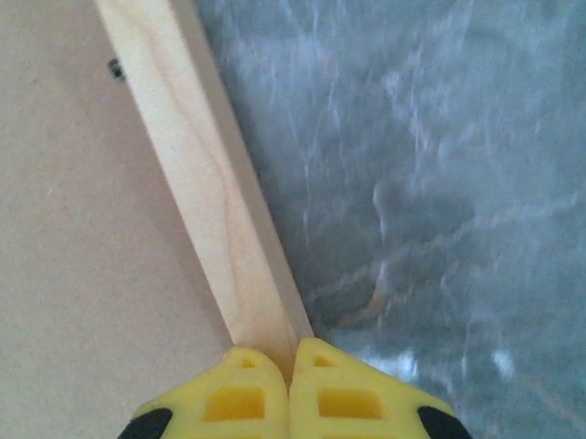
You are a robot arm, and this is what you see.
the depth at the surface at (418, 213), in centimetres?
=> 9.3 centimetres
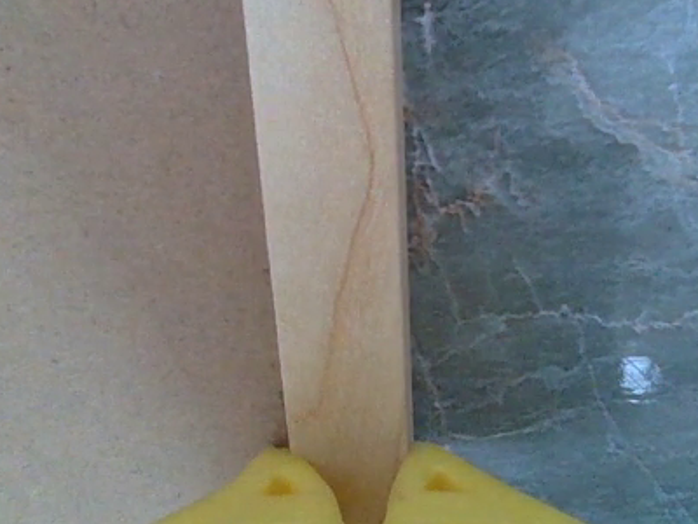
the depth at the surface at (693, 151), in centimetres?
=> 8.2 centimetres
